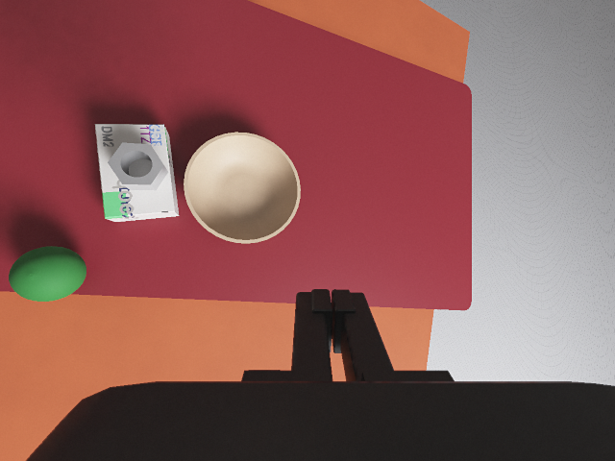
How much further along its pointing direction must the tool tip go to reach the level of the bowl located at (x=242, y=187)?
16.3 centimetres
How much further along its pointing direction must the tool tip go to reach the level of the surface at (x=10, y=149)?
12.4 centimetres
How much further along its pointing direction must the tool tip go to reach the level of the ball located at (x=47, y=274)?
6.6 centimetres
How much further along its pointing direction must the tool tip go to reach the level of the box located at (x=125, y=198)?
11.3 centimetres
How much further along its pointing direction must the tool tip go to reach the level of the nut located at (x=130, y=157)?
11.9 centimetres
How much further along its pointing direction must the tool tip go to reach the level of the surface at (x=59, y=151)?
13.4 centimetres
